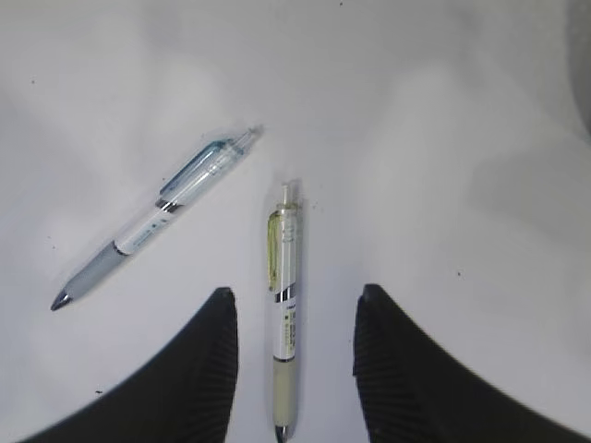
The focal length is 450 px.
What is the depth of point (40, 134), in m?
0.244
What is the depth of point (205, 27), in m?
0.227
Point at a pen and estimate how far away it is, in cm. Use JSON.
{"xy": [216, 159], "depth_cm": 22.8}
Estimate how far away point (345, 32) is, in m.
0.222
